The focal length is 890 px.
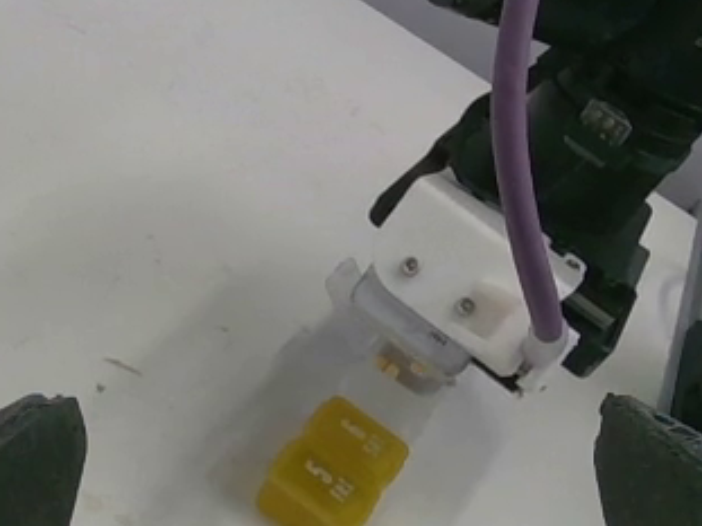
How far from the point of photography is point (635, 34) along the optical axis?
0.27m

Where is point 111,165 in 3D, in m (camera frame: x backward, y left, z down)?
(-0.454, 0.122, -0.049)

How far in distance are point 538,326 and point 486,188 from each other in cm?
10.2

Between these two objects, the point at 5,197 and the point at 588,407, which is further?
the point at 588,407

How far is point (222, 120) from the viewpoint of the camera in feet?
1.74

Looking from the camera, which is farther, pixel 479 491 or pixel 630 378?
pixel 630 378

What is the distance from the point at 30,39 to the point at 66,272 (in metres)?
0.19

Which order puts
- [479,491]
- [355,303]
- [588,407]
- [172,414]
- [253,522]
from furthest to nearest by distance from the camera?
[588,407]
[479,491]
[172,414]
[253,522]
[355,303]

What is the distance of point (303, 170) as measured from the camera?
1.736 feet

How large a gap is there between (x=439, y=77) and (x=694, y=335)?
282 millimetres

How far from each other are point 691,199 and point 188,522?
0.60 metres

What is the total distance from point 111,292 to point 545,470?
0.725ft

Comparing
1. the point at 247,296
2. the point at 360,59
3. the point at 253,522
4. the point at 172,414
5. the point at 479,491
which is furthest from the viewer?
the point at 360,59

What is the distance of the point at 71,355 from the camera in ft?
1.16

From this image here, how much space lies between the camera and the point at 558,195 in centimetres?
30.7

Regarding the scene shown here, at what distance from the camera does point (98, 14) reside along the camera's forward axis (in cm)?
55.9

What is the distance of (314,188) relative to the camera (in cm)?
52.1

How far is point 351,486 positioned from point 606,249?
0.13 metres

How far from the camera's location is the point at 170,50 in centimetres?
56.5

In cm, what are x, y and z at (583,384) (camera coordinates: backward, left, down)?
(-49.1, -12.9, 6.8)

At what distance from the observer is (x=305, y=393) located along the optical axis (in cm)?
39.4

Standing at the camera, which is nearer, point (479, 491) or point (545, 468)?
point (479, 491)

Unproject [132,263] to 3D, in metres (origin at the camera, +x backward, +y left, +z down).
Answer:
(-0.408, 0.101, 0.000)
